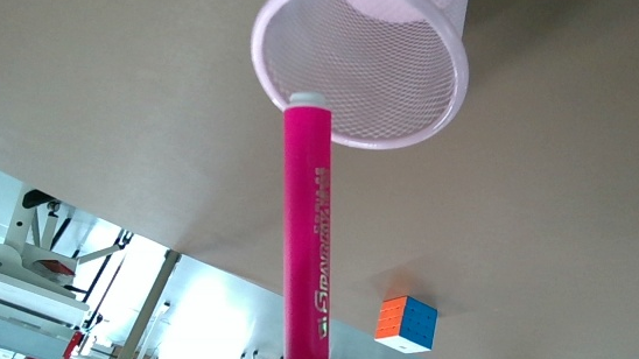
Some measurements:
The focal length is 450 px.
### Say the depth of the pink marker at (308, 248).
14.0 cm.

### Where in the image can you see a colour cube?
(405, 323)

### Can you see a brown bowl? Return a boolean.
False

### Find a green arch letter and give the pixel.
Not in this picture.

